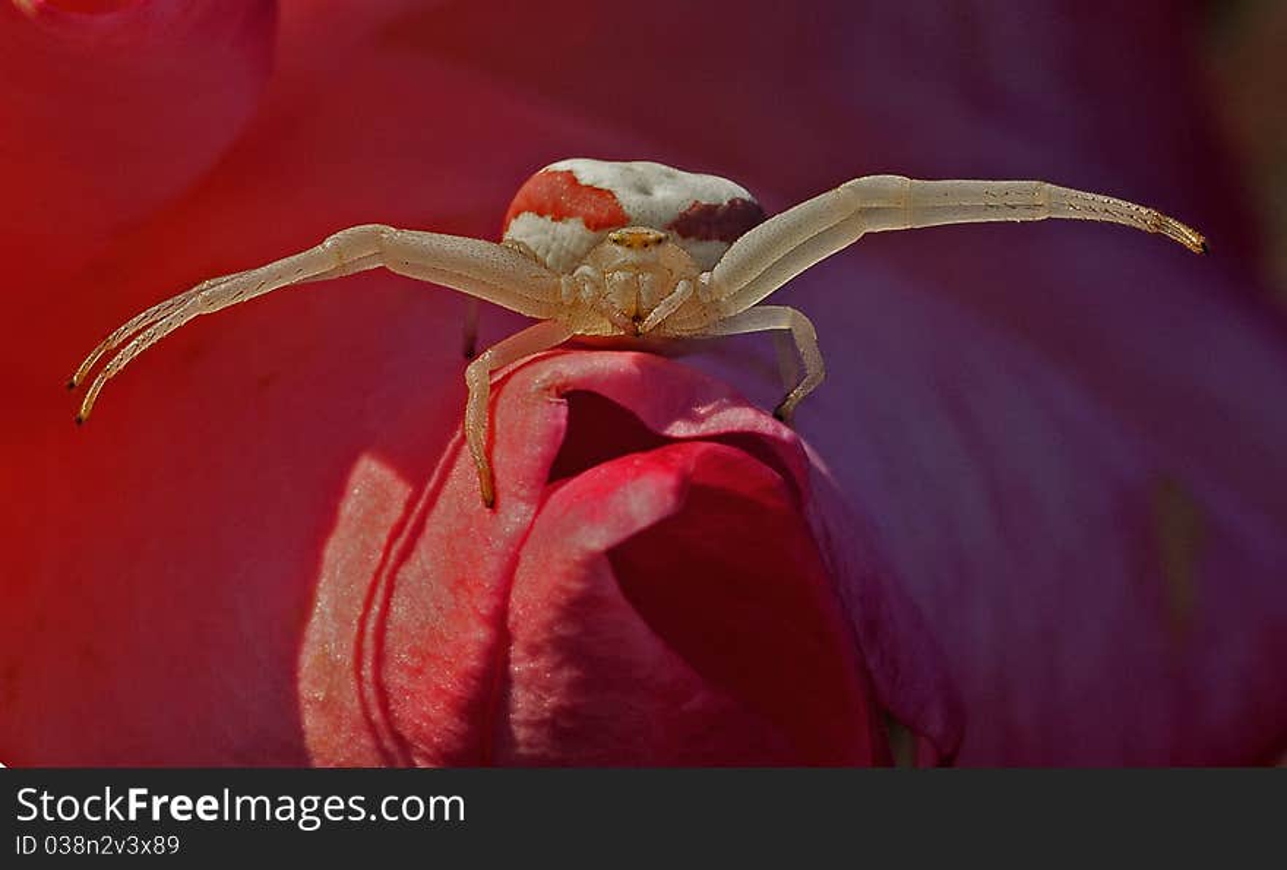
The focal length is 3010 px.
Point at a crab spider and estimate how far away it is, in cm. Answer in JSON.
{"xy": [631, 265], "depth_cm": 6.7}
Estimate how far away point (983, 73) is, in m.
0.08
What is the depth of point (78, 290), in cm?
6.7
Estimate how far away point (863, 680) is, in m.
0.06
